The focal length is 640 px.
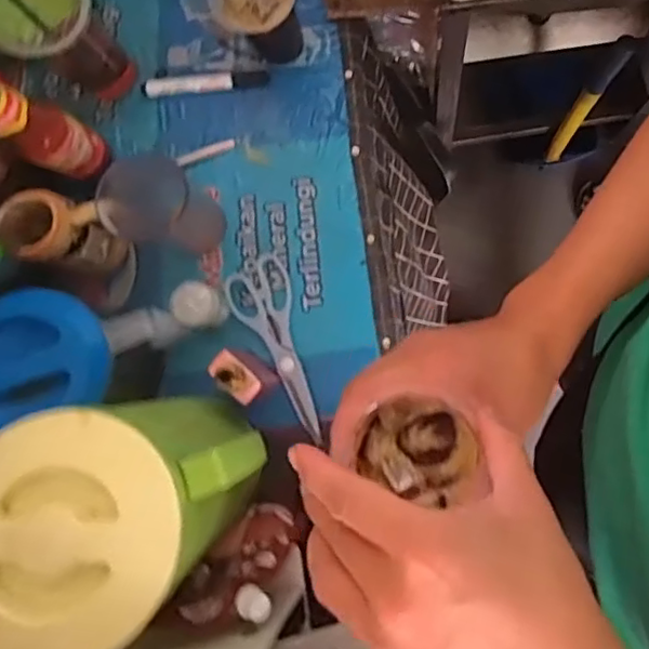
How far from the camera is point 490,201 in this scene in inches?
54.90

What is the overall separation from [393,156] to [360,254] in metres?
0.193

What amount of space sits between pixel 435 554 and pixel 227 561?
0.390 metres

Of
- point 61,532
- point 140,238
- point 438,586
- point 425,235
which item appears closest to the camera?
point 438,586

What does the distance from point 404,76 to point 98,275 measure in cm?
69.9

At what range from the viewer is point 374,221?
71.5 centimetres

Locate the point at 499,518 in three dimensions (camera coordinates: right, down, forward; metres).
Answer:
(0.079, 0.082, 0.289)

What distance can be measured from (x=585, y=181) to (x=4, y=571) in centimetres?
128.4

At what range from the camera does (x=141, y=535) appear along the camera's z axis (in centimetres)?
48.2

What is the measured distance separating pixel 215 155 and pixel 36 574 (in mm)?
439

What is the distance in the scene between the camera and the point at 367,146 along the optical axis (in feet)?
2.408

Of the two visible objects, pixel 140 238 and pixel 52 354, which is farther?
pixel 140 238

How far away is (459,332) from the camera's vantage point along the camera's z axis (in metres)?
0.371

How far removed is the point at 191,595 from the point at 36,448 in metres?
0.195

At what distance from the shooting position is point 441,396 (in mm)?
359

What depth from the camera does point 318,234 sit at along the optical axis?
731mm

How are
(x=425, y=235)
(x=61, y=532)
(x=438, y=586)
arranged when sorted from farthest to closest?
(x=425, y=235) > (x=61, y=532) > (x=438, y=586)

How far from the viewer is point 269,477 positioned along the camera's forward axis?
72.0cm

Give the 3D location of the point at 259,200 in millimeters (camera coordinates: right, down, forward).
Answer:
(-68, -146, 738)

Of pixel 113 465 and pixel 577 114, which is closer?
pixel 113 465

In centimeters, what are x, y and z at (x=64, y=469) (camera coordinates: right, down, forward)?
(-16.2, 8.7, 48.8)

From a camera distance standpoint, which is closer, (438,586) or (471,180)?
(438,586)

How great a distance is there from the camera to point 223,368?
2.051 ft
